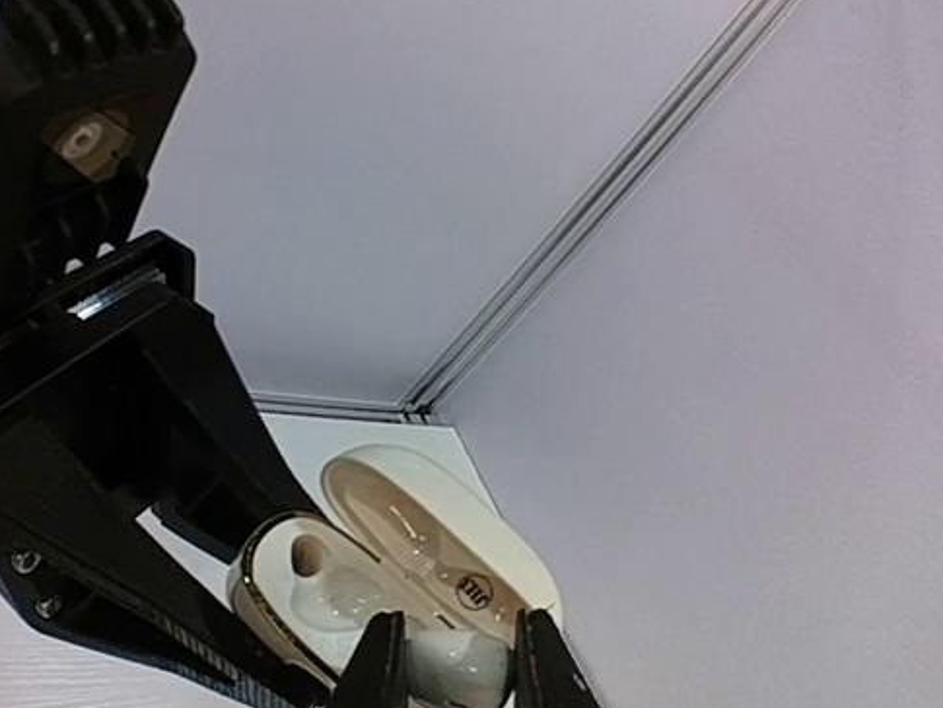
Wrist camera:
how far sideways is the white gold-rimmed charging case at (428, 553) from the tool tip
Left 5 millimeters.

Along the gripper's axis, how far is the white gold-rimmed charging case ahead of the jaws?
18 millimeters.

